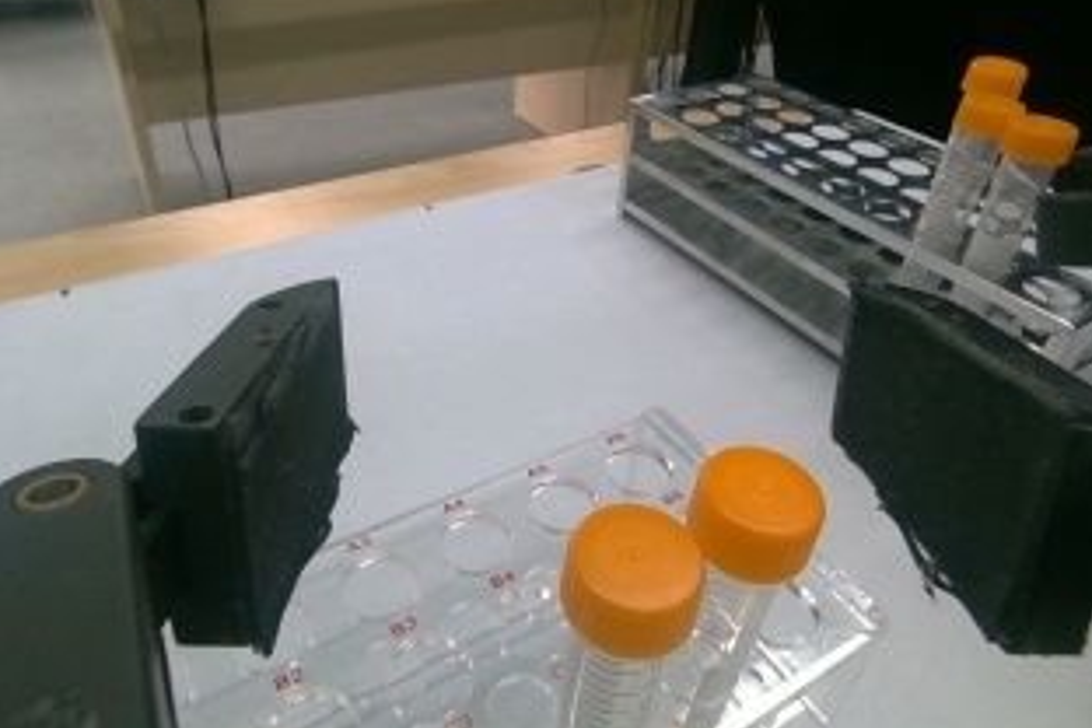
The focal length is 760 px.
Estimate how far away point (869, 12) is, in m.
1.275
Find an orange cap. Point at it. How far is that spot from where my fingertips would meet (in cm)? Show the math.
Where the fingertips would meet: pixel (581, 331), depth ~ 11.2 cm
Orange cap: pixel (635, 565), depth ~ 11.1 cm
Ahead = object depth - fingertip depth = 11.1 - 11.2 = -0.1 cm
Right of the fingertips ~ 0.8 cm
Down from the fingertips ~ 3.4 cm
Straight-line distance = sqrt(ahead**2 + right**2 + down**2) = sqrt((-0.1)**2 + 0.8**2 + 3.4**2) = 3.5 cm
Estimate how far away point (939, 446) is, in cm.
8.7
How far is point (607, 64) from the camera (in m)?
1.833
